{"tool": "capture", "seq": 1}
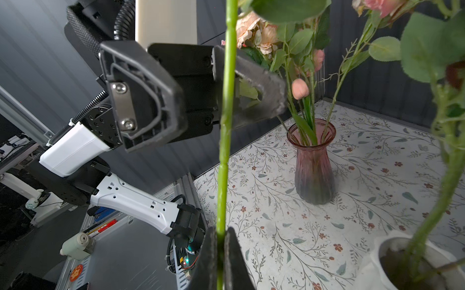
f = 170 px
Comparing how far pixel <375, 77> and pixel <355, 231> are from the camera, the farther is pixel <375, 77>.
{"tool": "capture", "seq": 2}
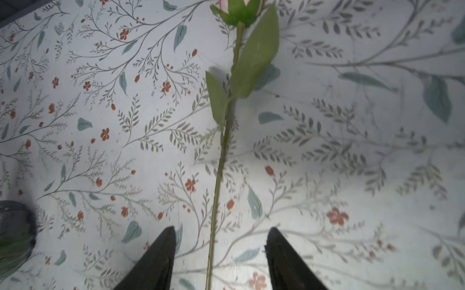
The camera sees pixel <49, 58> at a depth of 0.256 metres.
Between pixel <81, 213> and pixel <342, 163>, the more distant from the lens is pixel <81, 213>.
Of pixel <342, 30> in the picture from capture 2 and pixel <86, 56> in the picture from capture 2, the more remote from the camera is pixel <86, 56> in the picture from capture 2.
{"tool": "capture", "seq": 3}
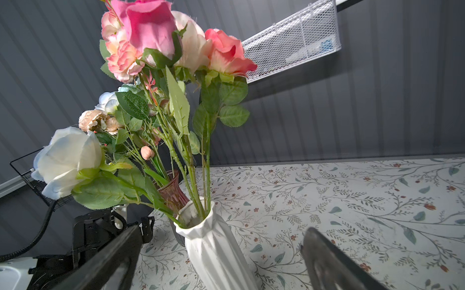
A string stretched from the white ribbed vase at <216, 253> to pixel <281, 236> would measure 0.260 metres.
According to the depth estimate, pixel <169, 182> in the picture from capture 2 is 0.187 metres from the camera.
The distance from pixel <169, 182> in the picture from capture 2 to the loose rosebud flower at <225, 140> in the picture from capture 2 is 0.080 metres.
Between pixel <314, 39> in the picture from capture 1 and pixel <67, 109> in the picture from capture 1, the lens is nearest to pixel <314, 39> in the picture from capture 1.
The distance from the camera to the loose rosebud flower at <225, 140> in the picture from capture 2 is 0.173 metres.
